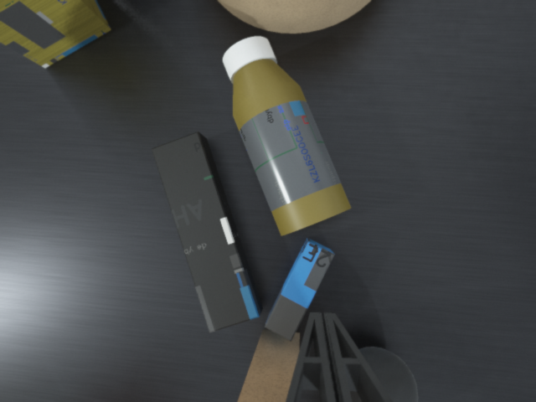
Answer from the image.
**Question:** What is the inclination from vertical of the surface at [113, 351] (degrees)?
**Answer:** About 90°.

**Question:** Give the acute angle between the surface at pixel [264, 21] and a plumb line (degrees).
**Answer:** About 12°.

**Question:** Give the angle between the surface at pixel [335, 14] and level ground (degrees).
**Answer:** About 79°.

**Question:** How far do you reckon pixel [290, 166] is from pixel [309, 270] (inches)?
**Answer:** About 2.3 inches.

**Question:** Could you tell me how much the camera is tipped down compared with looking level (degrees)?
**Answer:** About 84°.

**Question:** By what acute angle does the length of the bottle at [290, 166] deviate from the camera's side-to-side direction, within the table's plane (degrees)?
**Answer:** About 68°.

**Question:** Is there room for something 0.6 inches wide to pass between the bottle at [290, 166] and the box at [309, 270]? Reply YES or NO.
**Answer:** NO.

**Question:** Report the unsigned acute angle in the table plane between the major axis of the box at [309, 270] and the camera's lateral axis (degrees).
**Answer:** About 63°.

